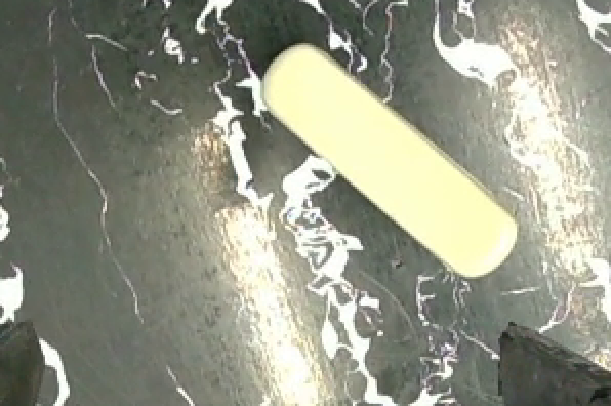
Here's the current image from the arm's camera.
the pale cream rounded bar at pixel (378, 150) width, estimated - 0.028m
